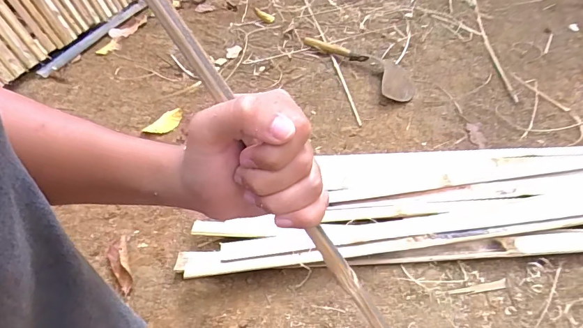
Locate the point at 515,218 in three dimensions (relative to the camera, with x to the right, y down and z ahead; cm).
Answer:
(38.0, 9.3, 66.9)

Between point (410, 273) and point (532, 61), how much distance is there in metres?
0.801

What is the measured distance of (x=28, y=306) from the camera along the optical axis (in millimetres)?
264

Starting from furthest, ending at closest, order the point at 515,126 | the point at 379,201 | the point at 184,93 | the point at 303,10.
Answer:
1. the point at 303,10
2. the point at 184,93
3. the point at 515,126
4. the point at 379,201

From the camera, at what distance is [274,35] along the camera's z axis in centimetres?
123.1

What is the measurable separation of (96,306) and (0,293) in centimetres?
10.1

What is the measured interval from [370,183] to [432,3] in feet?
2.931

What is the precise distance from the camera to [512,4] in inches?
54.18

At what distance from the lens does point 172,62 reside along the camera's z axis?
3.709 ft

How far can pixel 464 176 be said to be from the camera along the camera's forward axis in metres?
0.744

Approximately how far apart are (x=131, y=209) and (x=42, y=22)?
736 millimetres

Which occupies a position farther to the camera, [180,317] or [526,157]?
[526,157]

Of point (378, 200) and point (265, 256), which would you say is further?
point (378, 200)

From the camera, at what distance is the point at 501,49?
1.118 metres

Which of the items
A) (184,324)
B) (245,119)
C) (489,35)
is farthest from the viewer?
(489,35)

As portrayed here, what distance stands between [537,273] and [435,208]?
17.7cm

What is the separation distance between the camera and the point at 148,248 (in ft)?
2.219

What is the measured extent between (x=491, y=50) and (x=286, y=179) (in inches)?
43.38

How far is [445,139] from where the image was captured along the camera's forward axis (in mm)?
849

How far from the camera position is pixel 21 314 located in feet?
0.838

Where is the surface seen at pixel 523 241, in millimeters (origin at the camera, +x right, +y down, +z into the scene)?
(375, 124, 639)

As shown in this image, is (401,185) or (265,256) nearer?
(265,256)

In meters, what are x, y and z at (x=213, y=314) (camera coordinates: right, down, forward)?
(-0.116, 0.224, 0.588)
